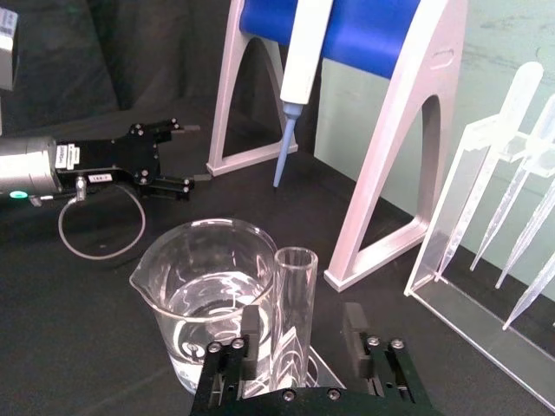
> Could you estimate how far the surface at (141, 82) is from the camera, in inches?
About 29.4in from the camera.
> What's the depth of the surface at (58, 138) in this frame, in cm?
The camera is 64.8cm from the surface at (58, 138).
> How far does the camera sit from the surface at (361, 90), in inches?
The camera is 32.5in from the surface at (361, 90).
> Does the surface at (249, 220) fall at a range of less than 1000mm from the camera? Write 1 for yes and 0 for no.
1
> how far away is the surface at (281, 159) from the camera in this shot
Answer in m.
It's 0.388m away.
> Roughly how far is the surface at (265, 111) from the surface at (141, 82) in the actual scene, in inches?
Around 12.6in, point to point.
